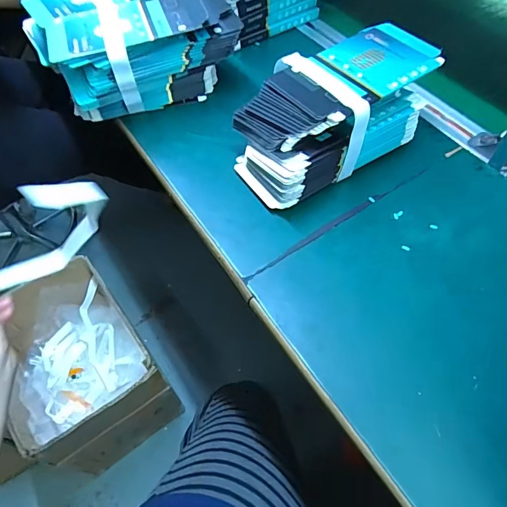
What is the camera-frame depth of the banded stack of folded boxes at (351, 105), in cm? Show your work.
Edges: (234, 165), (443, 57)
Real size across the view ~ 25.0 cm
Size in pixels = sqrt((443 - 234)**2 + (165 - 57)**2) = 235 px
Focal length ~ 410 px
Distance = focal length * real size / size in pixels = 410 * 25.0 / 235 = 43.6 cm
